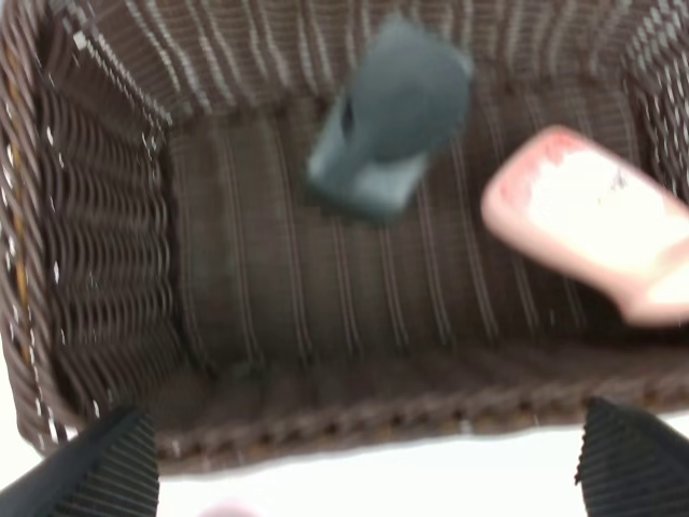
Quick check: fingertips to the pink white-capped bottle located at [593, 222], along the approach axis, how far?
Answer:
Roughly 141 mm
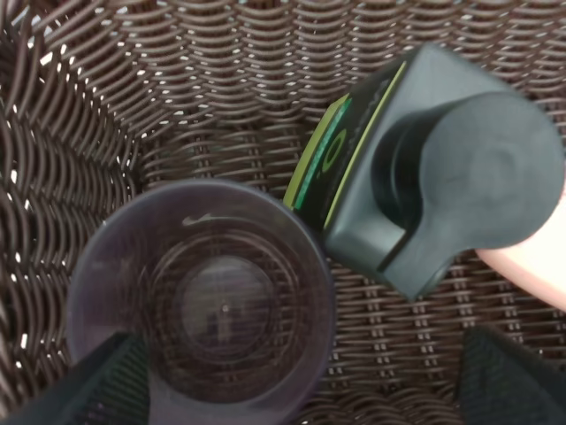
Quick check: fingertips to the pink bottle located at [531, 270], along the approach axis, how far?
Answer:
Roughly 77 mm
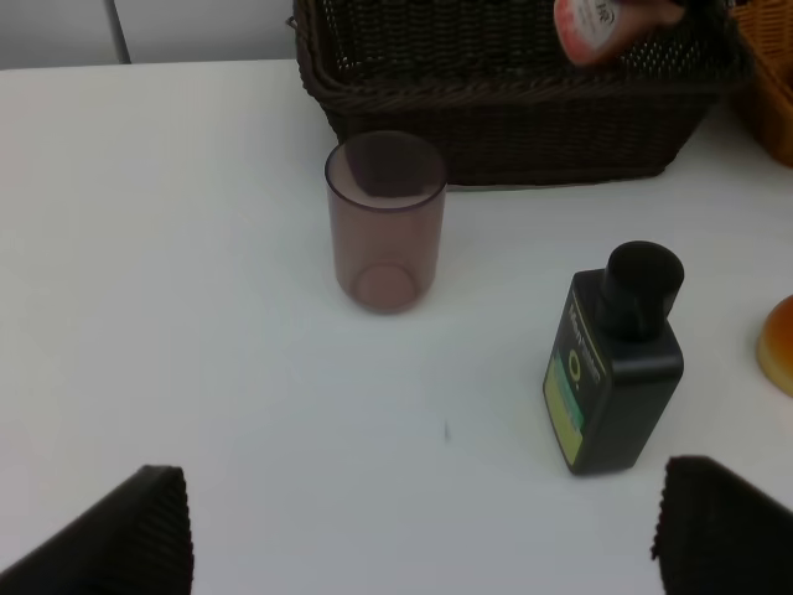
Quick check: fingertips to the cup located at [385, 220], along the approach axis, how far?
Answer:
Roughly 285 mm
